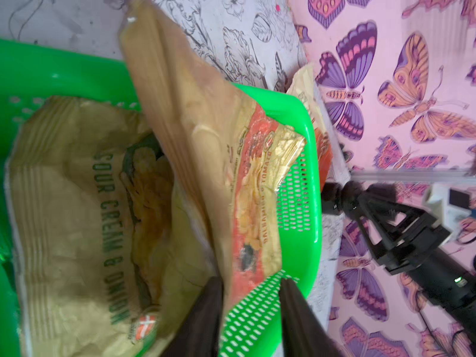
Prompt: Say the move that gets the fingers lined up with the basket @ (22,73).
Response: left 9.7 cm; up 8.6 cm

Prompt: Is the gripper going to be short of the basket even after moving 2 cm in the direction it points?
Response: yes

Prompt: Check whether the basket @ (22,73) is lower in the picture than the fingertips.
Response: no

